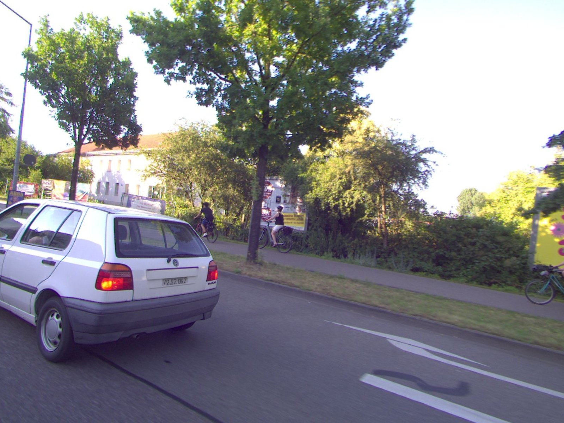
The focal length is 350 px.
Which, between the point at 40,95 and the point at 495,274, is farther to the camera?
the point at 40,95

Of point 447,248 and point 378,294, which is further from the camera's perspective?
point 447,248

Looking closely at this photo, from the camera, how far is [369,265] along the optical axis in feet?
42.7

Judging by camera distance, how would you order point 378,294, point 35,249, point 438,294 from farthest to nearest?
1. point 438,294
2. point 378,294
3. point 35,249

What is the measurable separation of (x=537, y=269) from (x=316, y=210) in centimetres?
909

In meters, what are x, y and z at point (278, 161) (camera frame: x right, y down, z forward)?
(-0.11, -1.38, 10.01)

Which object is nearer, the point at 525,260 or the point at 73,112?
the point at 525,260

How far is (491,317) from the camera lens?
23.4 feet

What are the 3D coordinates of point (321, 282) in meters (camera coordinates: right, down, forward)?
(0.97, 1.70, 8.57)

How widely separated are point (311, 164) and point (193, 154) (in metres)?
7.02

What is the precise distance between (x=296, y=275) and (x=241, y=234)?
12.0 meters

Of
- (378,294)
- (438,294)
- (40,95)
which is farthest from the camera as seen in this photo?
(40,95)

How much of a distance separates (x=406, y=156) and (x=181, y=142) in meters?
12.8

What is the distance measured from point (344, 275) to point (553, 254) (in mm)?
8232

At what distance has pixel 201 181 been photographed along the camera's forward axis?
1973 centimetres

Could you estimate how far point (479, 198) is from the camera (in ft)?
71.4

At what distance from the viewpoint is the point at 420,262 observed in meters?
13.7

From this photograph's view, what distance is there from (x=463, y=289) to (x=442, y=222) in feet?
16.4

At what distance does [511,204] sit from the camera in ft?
64.5

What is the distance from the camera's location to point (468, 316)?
6852mm

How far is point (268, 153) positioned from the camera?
998cm

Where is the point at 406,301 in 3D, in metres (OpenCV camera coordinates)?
(2.82, 1.96, 7.84)

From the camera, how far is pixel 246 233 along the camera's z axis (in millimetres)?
20270
